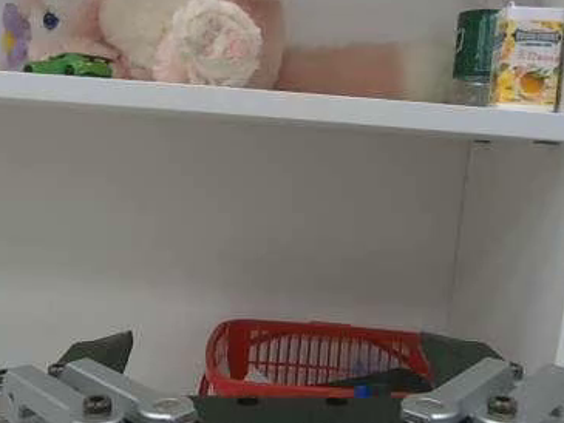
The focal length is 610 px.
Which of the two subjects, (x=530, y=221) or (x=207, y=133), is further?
(x=207, y=133)

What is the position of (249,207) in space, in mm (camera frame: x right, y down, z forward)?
(-35, -4, 655)

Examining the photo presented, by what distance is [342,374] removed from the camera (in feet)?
2.179

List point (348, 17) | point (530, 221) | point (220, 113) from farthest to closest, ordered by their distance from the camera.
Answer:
point (348, 17) → point (530, 221) → point (220, 113)

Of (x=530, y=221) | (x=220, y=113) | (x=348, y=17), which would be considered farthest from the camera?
(x=348, y=17)

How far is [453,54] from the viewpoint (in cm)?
57.3

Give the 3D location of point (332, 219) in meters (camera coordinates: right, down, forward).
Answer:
(0.055, 0.009, 0.659)

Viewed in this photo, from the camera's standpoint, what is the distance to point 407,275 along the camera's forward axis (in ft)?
2.198

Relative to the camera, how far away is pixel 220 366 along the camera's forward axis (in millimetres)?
603

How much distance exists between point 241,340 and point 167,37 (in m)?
0.339

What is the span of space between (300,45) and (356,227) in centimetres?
20.3

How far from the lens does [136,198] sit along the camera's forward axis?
0.650 m

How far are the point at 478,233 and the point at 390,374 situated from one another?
0.574ft

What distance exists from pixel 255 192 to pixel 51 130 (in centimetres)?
23.0

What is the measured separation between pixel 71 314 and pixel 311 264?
0.893 feet

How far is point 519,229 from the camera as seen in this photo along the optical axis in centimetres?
51.4

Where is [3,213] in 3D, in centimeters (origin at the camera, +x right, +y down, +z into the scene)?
(-30.6, 0.3, 64.7)

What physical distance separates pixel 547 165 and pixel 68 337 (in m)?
0.514

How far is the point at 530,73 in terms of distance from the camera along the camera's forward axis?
0.452 meters

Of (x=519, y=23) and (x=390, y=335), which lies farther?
(x=390, y=335)

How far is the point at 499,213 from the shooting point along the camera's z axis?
558 millimetres

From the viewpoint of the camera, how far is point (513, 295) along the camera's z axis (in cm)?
51.4
